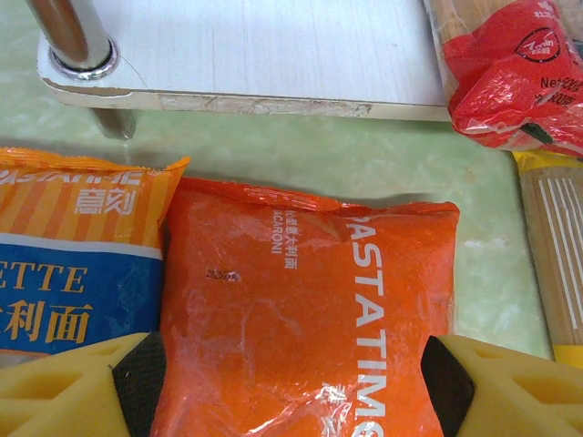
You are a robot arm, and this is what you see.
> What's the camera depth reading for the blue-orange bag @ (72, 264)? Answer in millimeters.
About 158 millimeters.
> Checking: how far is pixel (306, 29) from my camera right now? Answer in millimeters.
About 210 millimeters.
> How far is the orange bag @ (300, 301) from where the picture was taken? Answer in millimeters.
About 171 millimeters.
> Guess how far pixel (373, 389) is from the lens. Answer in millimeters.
About 163 millimeters.
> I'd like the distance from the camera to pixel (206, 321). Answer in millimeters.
About 167 millimeters.
